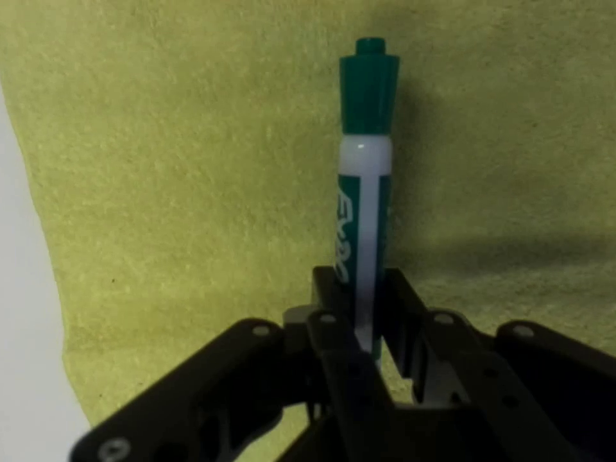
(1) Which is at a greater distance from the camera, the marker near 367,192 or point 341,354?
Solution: the marker near 367,192
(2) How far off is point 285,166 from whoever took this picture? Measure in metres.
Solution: 0.194 metres
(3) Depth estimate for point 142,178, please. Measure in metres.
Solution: 0.207 metres
